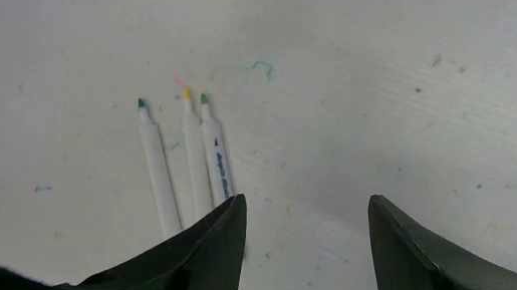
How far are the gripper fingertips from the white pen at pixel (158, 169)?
15.7 cm
